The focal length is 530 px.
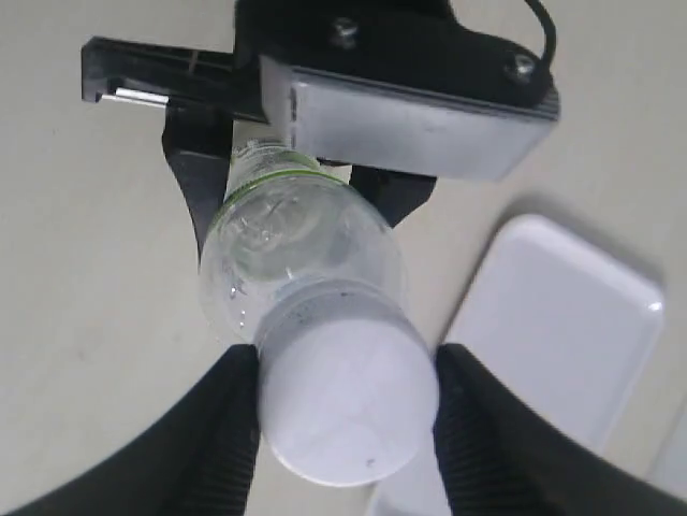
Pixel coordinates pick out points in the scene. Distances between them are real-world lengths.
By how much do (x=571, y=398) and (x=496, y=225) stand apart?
17.5cm

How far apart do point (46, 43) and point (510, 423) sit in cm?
30.1

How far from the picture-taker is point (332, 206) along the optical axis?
6.54 inches

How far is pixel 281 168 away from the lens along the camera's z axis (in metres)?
0.190

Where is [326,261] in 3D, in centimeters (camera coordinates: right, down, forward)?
(-0.4, 0.7, 15.0)

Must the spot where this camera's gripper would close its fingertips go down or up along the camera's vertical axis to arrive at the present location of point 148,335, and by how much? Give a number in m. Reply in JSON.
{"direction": "down", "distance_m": 0.026}

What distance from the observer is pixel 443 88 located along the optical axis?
0.123m

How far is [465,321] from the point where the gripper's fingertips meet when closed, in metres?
0.297

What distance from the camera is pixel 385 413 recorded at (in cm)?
8.7

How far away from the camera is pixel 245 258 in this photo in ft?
0.524

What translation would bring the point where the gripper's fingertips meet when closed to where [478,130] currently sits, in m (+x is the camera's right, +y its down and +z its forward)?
(0.032, -0.060, 0.009)

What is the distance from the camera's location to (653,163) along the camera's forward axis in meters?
0.441

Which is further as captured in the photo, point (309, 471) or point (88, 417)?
point (88, 417)

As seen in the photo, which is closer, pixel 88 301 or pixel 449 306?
pixel 88 301

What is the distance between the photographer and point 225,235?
0.552 feet

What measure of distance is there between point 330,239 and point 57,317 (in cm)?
22.3

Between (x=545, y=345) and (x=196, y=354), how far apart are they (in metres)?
0.276

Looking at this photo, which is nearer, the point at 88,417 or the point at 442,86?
the point at 442,86

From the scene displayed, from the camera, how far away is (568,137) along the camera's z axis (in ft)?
1.334

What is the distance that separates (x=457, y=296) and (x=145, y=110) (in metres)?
0.248

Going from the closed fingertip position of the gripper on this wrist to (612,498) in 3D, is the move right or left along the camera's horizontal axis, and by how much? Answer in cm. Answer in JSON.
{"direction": "right", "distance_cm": 3.1}

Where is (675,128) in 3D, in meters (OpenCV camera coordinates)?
(0.277, -0.090, 0.444)

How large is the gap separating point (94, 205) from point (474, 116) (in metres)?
0.247

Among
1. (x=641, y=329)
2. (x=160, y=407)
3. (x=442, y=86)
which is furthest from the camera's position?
(x=641, y=329)

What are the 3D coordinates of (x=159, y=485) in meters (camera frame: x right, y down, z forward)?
(-0.023, 0.031, 0.067)

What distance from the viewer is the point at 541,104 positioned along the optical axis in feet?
0.432

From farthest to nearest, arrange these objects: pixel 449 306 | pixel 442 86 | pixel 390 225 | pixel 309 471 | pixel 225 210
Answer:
pixel 449 306
pixel 390 225
pixel 225 210
pixel 442 86
pixel 309 471
